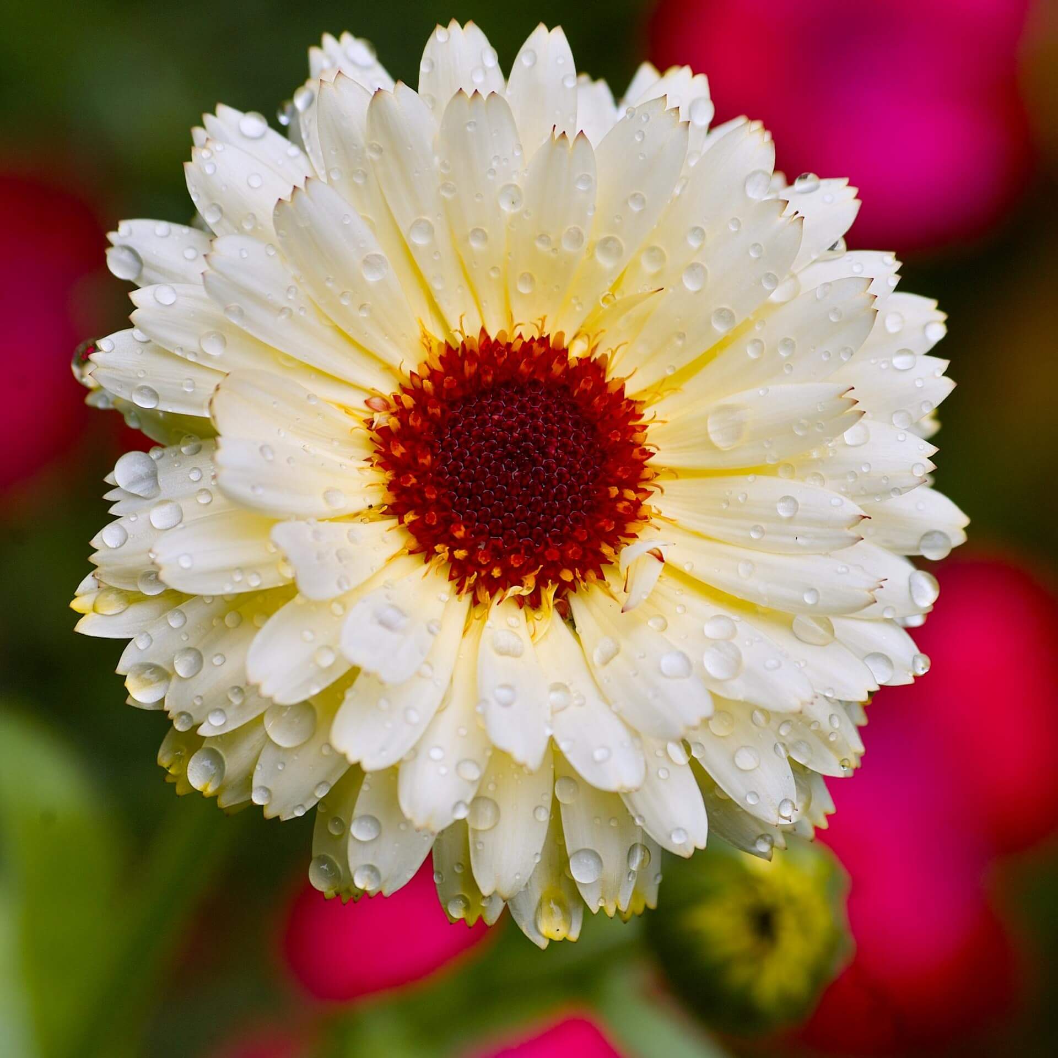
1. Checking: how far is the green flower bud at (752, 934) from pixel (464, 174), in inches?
Best guess: 2.7in.
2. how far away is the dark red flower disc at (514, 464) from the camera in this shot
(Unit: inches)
Somewhere near 5.6in.
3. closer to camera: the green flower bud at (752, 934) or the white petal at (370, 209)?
The white petal is closer.
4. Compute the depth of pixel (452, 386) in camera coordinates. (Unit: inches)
Approximately 5.5in.
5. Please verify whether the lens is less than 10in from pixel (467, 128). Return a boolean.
True
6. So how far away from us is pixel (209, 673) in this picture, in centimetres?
Approximately 12.1cm.
